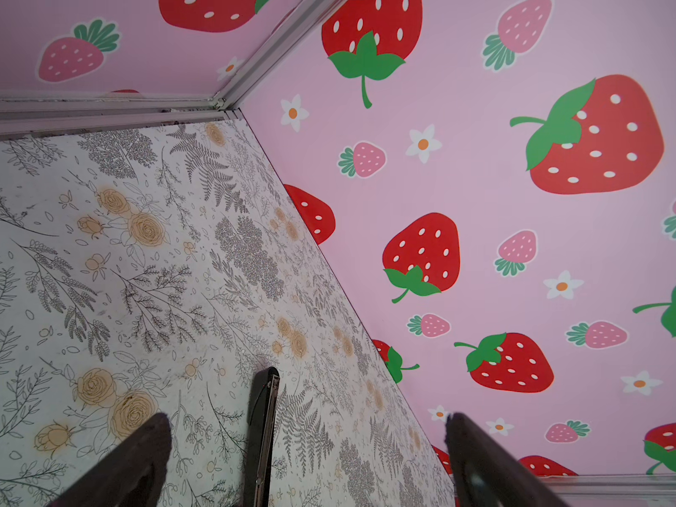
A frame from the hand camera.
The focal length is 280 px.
How far away from the viewer does the point at (78, 162) sit? Use a full sentence.
The point at (78, 162) is at a depth of 271 millimeters.
Which has the larger depth value, the point at (78, 197) or the point at (436, 138)? Use a full sentence.
In this photo, of the point at (78, 197) and the point at (436, 138), the more distant one is the point at (436, 138).
How distant is the point at (585, 208) from the point at (614, 239)? Use a full sentence.
The distance separating the point at (614, 239) and the point at (585, 208) is roughly 78 millimeters.
